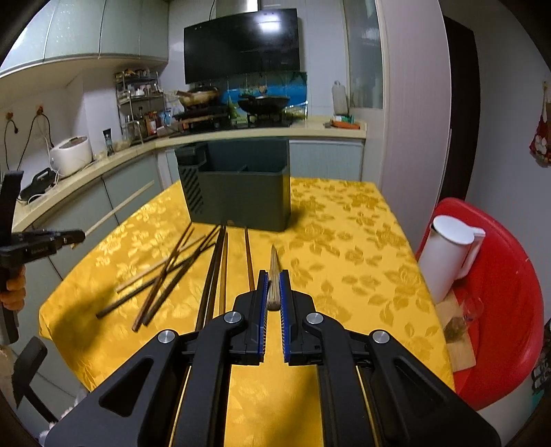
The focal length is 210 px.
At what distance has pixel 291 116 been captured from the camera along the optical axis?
1403mm

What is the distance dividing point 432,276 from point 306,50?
1.55m

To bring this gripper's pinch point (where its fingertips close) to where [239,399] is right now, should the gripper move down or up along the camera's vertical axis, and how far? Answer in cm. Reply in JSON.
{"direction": "down", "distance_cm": 13.0}

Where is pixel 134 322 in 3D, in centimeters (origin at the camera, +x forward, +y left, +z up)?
(21.3, 18.3, -12.8)

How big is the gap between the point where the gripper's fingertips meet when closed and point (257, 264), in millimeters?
193

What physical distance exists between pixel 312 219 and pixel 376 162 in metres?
0.56

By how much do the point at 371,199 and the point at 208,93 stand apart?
1151 millimetres

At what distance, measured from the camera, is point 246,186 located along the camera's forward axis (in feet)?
1.16

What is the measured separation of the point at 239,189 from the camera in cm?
36.2

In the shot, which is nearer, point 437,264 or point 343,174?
point 437,264

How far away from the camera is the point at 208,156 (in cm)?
38.4

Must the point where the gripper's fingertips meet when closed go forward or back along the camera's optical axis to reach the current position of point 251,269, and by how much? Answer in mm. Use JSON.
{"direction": "forward", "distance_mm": 179}

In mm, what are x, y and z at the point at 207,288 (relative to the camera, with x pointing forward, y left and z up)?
(274, 91, -87)

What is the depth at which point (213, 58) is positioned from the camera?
110.6cm

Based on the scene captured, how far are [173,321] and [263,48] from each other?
154.2cm

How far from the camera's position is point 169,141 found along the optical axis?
3.475 feet

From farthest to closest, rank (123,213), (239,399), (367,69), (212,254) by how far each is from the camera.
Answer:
(123,213) → (367,69) → (212,254) → (239,399)

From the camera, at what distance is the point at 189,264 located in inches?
12.55

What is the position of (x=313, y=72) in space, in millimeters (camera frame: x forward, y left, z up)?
(1204, -287, 1090)

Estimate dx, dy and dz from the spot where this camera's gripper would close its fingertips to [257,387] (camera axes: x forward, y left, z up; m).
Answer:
(0.033, 0.017, -0.121)

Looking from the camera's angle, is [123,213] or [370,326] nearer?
[370,326]

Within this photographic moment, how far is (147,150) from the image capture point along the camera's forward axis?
1012mm

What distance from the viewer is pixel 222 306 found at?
248 mm

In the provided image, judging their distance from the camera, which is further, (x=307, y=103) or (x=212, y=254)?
(x=307, y=103)

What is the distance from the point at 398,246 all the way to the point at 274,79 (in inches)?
57.37

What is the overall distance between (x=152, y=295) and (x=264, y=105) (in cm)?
112.2

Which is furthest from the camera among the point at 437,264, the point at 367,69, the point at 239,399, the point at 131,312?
the point at 367,69
